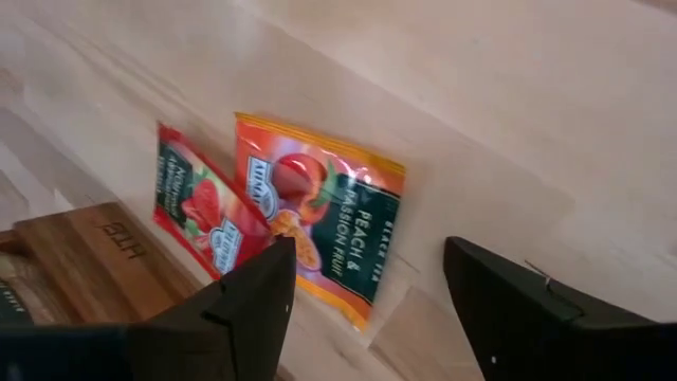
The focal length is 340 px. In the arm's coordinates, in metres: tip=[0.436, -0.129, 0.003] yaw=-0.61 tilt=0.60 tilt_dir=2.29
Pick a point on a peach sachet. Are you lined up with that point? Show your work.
Peach sachet: pixel (322, 216)
Going straight down, the gripper lands at: (381, 248)
Gap right in the image ≈ -0.022 m
Gap up in the image ≈ 0.008 m
Image right, in the arm's axes = (cos(yaw), sin(yaw)) = (cos(-0.61), sin(-0.61)) = (0.820, -0.573)
Image up, in the arm's axes = (-sin(yaw), cos(yaw)) = (0.573, 0.820)
Move = gap right × image right + gap up × image up = -0.022 × (0.820, -0.573) + 0.008 × (0.573, 0.820) = (-0.013, 0.019) m
Goal = tip + move = (0.436, -0.129) + (-0.013, 0.019) = (0.423, -0.110) m
Distance to move = √((-0.013)² + 0.019²) = 0.023 m
Lined up (within 0.02 m)? 0.023 ≥ 0.02, so no
